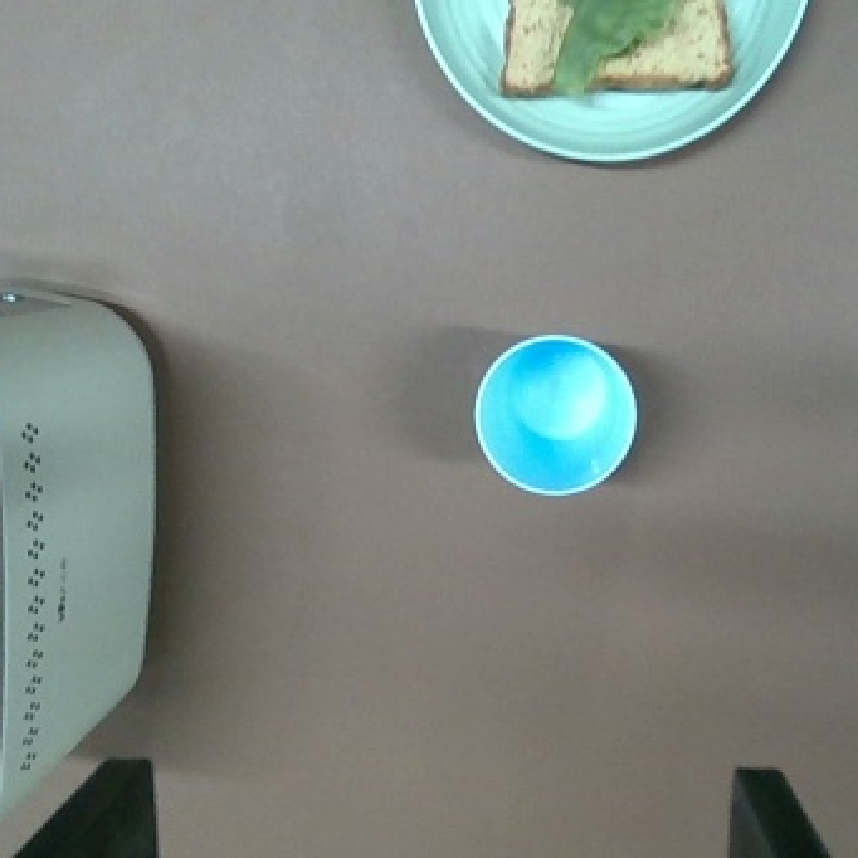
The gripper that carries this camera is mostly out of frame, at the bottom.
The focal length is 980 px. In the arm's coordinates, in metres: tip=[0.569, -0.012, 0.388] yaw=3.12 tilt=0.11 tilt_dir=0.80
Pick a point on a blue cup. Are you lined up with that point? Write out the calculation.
Blue cup: pixel (557, 413)
Where the gripper would land: (538, 450)
Offset right in the picture ≈ 0.010 m
Offset up in the picture ≈ 0.016 m
Picture right, in the arm's axes = (cos(yaw), sin(yaw)) = (cos(3.12), sin(3.12)) = (-1.000, 0.022)
Picture up, in the arm's axes = (-sin(yaw), cos(yaw)) = (-0.022, -1.000)
Move = offset right × picture right + offset up × picture up = 0.010 × (-1.000, 0.022) + 0.016 × (-0.022, -1.000) = (-0.010, -0.016) m
Target = tip + move = (0.569, -0.012) + (-0.010, -0.016) = (0.559, -0.028) m
Distance to move = √((-0.010)² + (-0.016)²) = 0.019 m
Lined up (within 0.02 m)? 0.019 < 0.02, so yes
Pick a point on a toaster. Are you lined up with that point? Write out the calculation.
Toaster: pixel (18, 567)
Where the gripper would land: (538, 450)
Offset right in the picture ≈ -0.222 m
Offset up in the picture ≈ -0.028 m
Picture right, in the arm's axes = (cos(yaw), sin(yaw)) = (cos(3.12), sin(3.12)) = (-1.000, 0.022)
Picture up, in the arm's axes = (-sin(yaw), cos(yaw)) = (-0.022, -1.000)
Move = offset right × picture right + offset up × picture up = -0.222 × (-1.000, 0.022) + (-0.028) × (-0.022, -1.000) = (0.223, 0.023) m
Target = tip + move = (0.569, -0.012) + (0.223, 0.023) = (0.792, 0.011) m
Distance to move = √(0.223² + 0.023²) = 0.224 m
Lined up (within 0.02 m)? 0.224 ≥ 0.02, so no
